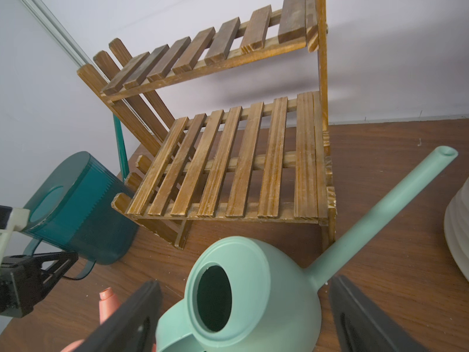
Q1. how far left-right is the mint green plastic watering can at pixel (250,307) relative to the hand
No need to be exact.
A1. 1 cm right

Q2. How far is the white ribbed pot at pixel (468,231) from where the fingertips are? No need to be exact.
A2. 28 cm

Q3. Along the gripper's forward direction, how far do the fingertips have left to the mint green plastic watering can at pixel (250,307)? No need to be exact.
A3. 3 cm

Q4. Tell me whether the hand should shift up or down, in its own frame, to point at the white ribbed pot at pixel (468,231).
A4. down

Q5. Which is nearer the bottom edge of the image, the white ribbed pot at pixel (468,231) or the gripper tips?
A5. the gripper tips

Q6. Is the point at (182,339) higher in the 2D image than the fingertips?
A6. no

